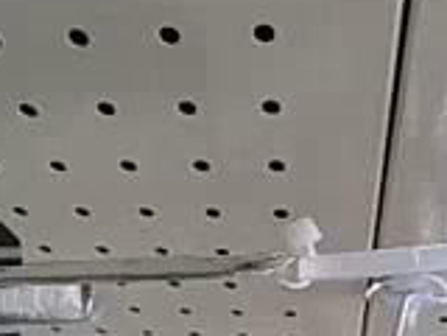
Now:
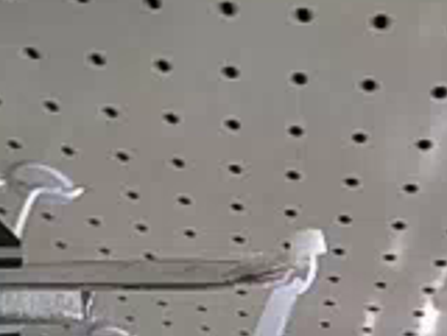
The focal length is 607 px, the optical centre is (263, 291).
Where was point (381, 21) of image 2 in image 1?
[112, 106]
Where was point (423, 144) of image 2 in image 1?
[214, 211]
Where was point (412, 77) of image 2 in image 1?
[166, 154]
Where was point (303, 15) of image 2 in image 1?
[32, 109]
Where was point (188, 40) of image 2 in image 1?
out of view
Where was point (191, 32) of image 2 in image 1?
out of view
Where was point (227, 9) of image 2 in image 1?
out of view
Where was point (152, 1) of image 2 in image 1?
out of view
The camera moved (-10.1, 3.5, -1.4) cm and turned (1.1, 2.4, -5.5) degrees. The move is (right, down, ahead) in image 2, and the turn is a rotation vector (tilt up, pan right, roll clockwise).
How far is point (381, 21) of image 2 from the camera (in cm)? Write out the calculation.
Match in image 1: (112, 106)
Lens distortion: small
With the camera's turn undone = (112, 106) rotated by (-1.1, -2.4, 5.5) degrees = (104, 102)
Disparity in x = 104 - 381 = -277 px
Pixels from centre = 104 - 263 = -159 px
Depth = (focal length × move right - pixels from centre × move ahead) / disparity = (607 × (-10.1) - (-159) × (-1.4)) / (-277) = (-6130.7 - 222.6) / (-277) = -6353.3 / (-277) = 22.9 cm
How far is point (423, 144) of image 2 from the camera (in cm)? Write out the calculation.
Match in image 1: (214, 211)
Lens distortion: small
With the camera's turn undone = (214, 211) rotated by (-1.1, -2.4, 5.5) degrees = (196, 217)
Disparity in x = 196 - 423 = -227 px
Pixels from centre = 196 - 263 = -67 px
Depth = (focal length × move right - pixels from centre × move ahead) / disparity = (607 × (-10.1) - (-67) × (-1.4)) / (-227) = (-6130.7 - 93.8) / (-227) = -6224.5 / (-227) = 27.4 cm
